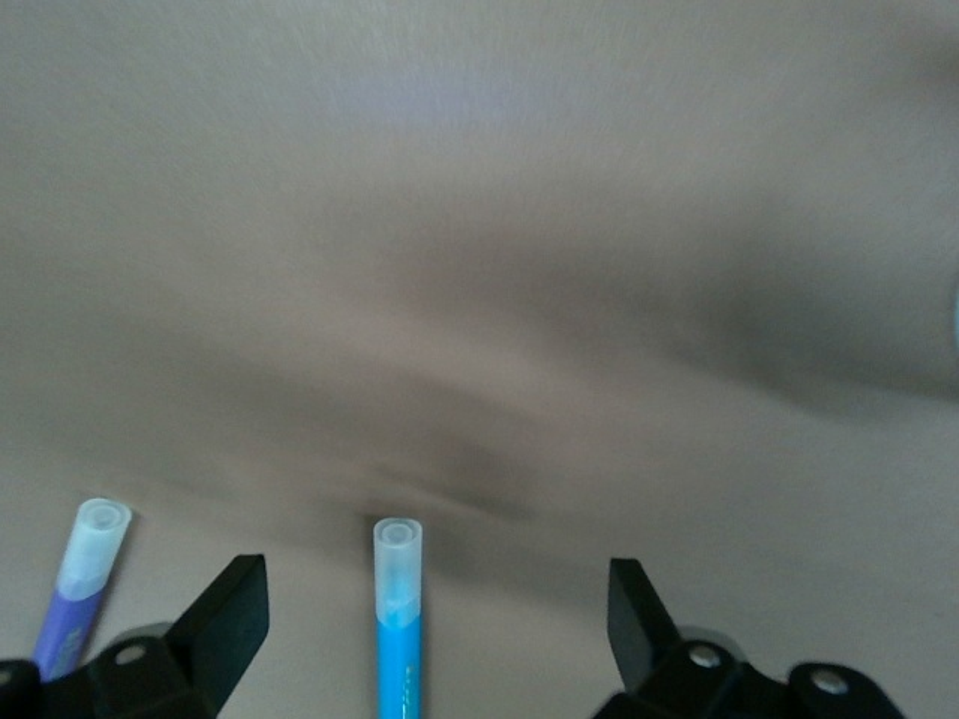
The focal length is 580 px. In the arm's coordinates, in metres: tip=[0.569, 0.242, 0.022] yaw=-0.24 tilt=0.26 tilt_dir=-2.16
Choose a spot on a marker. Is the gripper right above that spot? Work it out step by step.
Marker: pixel (101, 523)
Going straight down, the gripper lands at: (455, 520)
Gap right in the image ≈ -0.119 m
Gap up in the image ≈ -0.003 m
Image right, in the arm's axes = (cos(yaw), sin(yaw)) = (cos(-0.24), sin(-0.24)) = (0.971, -0.238)
Image up, in the arm's axes = (-sin(yaw), cos(yaw)) = (0.238, 0.971)
Move = gap right · image right + gap up · image up = -0.119 · (0.971, -0.238) + (-0.003) · (0.238, 0.971) = (-0.116, 0.025) m
Target = tip + move = (0.569, 0.242) + (-0.116, 0.025) = (0.453, 0.267) m
Distance to move = √((-0.116)² + 0.025²) = 0.119 m
Lined up (within 0.02 m)? 0.119 ≥ 0.02, so no
